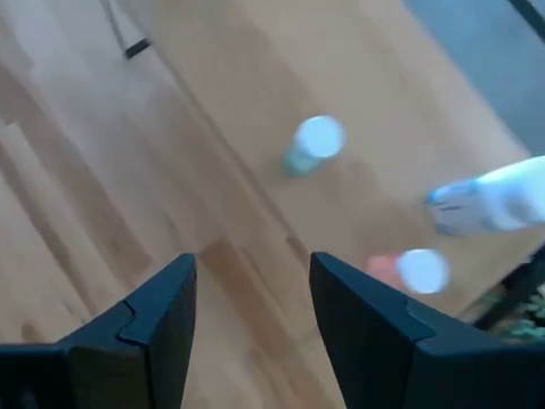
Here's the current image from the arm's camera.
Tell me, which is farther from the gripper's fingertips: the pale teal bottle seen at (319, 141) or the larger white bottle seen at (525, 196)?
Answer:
larger white bottle
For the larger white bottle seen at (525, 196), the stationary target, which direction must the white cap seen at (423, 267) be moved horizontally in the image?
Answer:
right
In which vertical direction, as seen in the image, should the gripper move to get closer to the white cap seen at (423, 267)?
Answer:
down
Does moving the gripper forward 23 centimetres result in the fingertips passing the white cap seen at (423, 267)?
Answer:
yes
